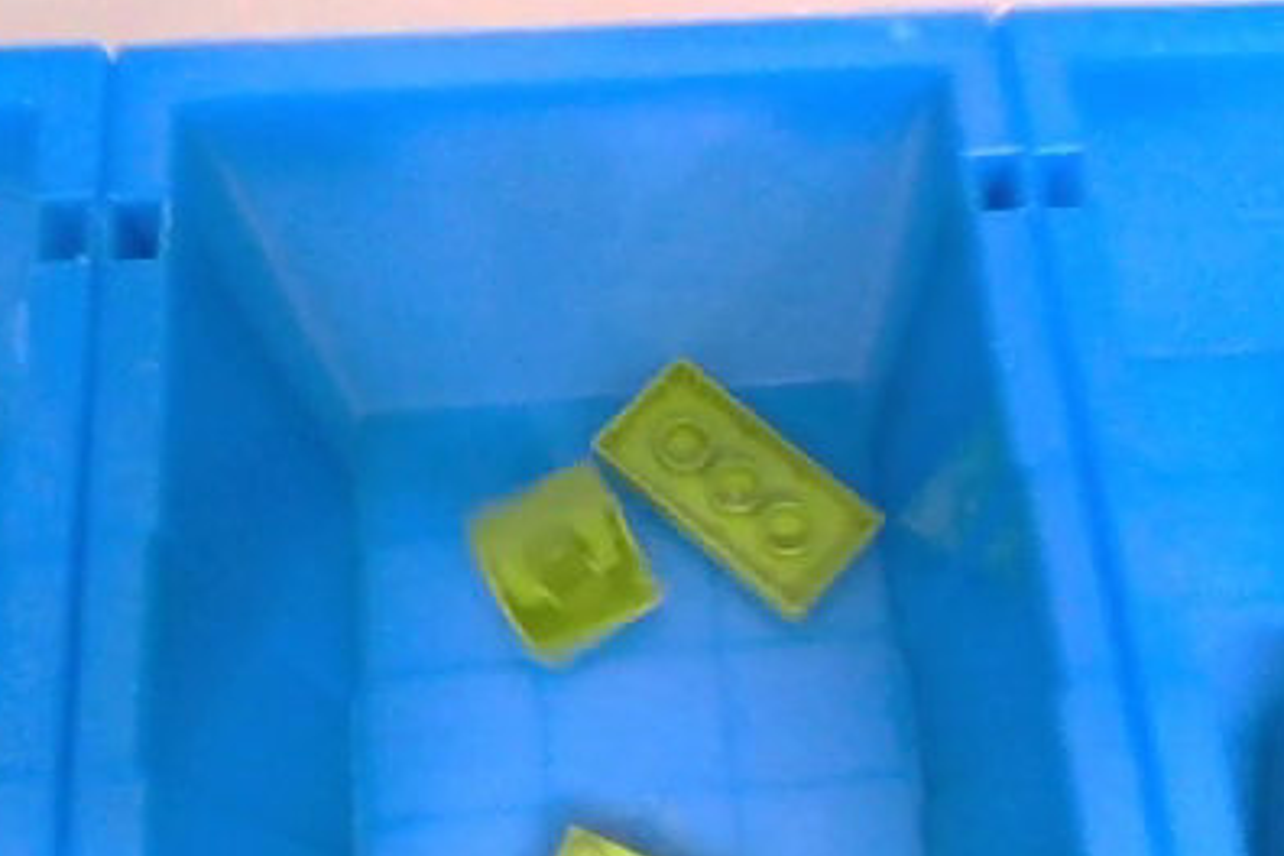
With the gripper camera view in mind, would the lime brick at column 556, row 549 be narrower than 0.8 inches?
[a] No
[b] Yes
[a] No
Does the width of the lime green lego at column 727, row 478 fall short of 0.8 inches?
[a] No
[b] Yes
[a] No
the move from the lime green lego at column 727, row 478 to the lime brick at column 556, row 549 in camera left/right, up/down, forward/back?
[a] 1.5 inches to the left, 0.7 inches down, 0.3 inches back
[b] 1.5 inches to the right, 0.7 inches down, 0.3 inches back
[a] 1.5 inches to the left, 0.7 inches down, 0.3 inches back
